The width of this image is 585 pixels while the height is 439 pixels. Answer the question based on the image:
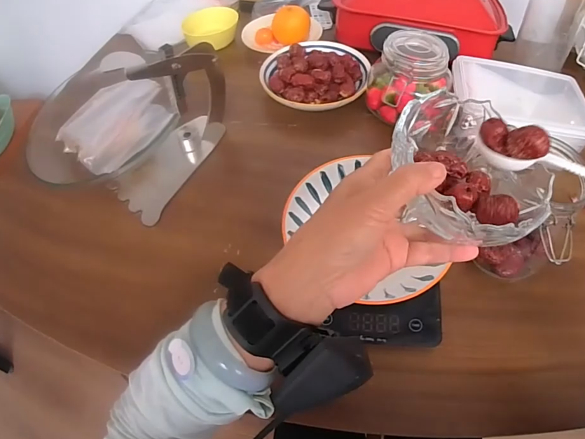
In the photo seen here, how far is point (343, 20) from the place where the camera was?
61.0 centimetres

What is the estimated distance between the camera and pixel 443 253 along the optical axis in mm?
253

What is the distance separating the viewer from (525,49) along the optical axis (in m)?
0.520

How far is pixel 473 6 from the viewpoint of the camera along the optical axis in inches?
21.38

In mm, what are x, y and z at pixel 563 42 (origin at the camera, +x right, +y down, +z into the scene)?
(428, -294, 478)

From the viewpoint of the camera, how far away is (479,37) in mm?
558

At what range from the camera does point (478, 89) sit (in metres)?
0.494

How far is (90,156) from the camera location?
0.461 m

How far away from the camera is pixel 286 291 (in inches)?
8.86

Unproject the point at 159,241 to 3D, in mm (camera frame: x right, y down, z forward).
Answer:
(-165, 28, 462)

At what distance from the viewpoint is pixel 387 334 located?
14.63 inches

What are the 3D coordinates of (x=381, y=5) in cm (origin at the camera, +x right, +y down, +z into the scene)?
(13.0, -35.6, 57.2)
